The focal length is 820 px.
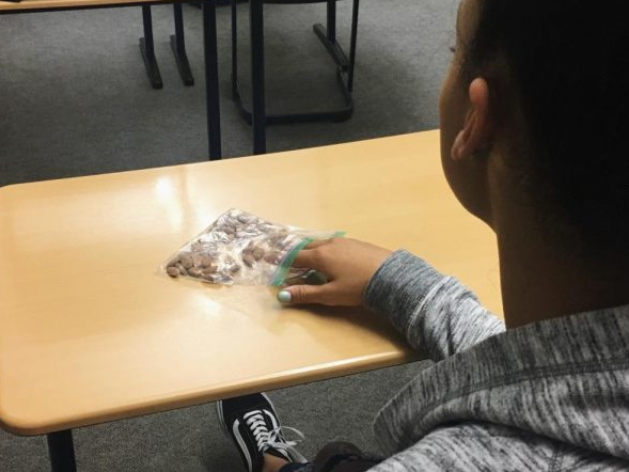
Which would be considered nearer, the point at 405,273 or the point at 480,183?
the point at 480,183

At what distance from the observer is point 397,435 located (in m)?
0.74

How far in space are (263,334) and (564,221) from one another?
0.51m

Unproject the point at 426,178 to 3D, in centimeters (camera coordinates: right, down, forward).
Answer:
(18, -9, 133)

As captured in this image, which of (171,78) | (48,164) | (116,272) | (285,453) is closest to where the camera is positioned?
(116,272)

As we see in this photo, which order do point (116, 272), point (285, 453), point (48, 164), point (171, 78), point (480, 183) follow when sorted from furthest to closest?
point (171, 78) > point (48, 164) > point (285, 453) > point (116, 272) > point (480, 183)

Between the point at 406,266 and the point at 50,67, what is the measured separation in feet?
8.18

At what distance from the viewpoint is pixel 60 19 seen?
3.52 metres

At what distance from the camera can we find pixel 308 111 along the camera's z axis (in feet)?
9.65

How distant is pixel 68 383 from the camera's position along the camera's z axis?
0.94m

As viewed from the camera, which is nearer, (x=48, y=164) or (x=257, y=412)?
(x=257, y=412)

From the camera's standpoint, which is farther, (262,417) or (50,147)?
(50,147)

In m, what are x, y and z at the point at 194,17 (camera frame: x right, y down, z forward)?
(-0.52, -0.95, 3.59)

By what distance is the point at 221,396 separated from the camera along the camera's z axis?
94cm

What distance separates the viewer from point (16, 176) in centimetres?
254

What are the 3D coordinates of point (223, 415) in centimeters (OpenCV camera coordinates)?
(-19, 38, 173)

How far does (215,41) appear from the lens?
214 cm

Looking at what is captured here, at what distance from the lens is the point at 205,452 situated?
68.2 inches

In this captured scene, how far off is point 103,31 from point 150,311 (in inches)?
104

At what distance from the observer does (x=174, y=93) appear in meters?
3.03

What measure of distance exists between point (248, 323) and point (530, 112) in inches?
22.1

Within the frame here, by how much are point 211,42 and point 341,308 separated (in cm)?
125

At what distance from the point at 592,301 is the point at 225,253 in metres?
0.62
